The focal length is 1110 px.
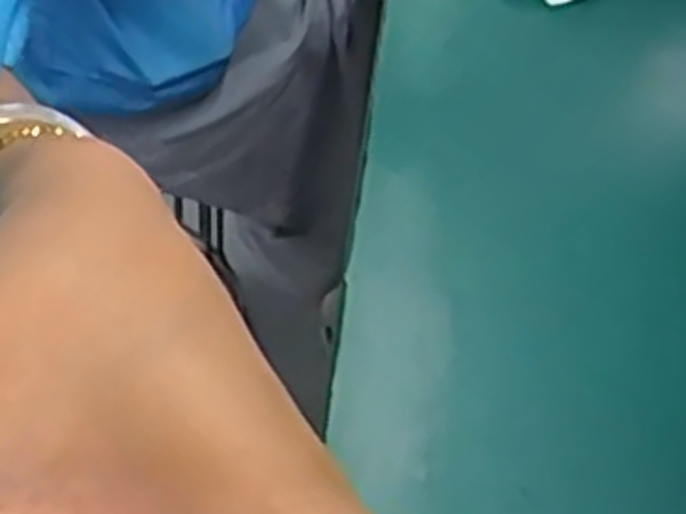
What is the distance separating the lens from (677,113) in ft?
1.938

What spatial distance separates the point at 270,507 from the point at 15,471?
30 mm

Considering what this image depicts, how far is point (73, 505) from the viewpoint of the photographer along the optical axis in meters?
0.126

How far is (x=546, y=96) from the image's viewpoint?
584 mm

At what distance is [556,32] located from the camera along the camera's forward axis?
1.812 ft

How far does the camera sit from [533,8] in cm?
54.0

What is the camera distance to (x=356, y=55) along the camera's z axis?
84.3 cm

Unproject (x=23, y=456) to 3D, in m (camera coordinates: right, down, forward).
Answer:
(-0.037, 0.024, 0.126)

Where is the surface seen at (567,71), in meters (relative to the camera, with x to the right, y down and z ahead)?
(0.104, -0.089, 0.568)

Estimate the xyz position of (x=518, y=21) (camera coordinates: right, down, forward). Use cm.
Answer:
(7.9, -11.1, 54.8)

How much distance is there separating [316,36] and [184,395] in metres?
0.741

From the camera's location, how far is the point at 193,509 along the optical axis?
126mm

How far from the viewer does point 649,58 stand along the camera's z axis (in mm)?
586

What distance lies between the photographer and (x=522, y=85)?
1.912ft
